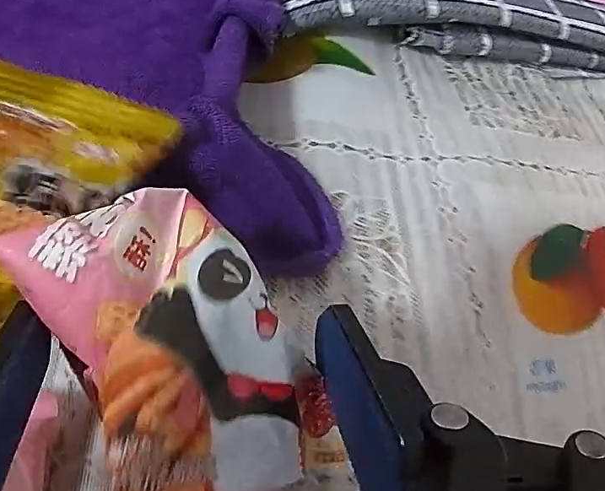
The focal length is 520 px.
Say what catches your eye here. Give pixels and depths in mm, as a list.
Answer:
- pink panda snack packet [191,348]: 90 mm
- yellow packet [13,154]: 105 mm

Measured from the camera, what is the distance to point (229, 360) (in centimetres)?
9.3

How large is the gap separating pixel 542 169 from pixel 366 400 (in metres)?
0.169

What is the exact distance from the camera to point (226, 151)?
0.487 ft

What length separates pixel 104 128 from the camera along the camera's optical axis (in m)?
0.115

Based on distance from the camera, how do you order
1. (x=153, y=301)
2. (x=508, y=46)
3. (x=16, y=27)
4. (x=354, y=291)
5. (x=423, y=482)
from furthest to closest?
(x=508, y=46), (x=16, y=27), (x=354, y=291), (x=153, y=301), (x=423, y=482)

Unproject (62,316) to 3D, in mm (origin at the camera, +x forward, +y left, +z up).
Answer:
(91, 45, -15)

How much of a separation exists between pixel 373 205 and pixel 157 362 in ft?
0.385

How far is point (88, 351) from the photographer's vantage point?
0.292 feet

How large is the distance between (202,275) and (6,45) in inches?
7.60

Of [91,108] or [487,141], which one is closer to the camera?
[91,108]

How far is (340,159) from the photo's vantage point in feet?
0.643

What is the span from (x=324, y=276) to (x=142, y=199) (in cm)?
7.6

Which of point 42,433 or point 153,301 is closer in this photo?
point 153,301

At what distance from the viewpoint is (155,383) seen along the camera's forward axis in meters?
0.085

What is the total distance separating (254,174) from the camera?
0.502 ft

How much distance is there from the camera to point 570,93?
0.253m

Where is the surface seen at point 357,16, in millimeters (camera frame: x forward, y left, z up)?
(222, -29, 103)
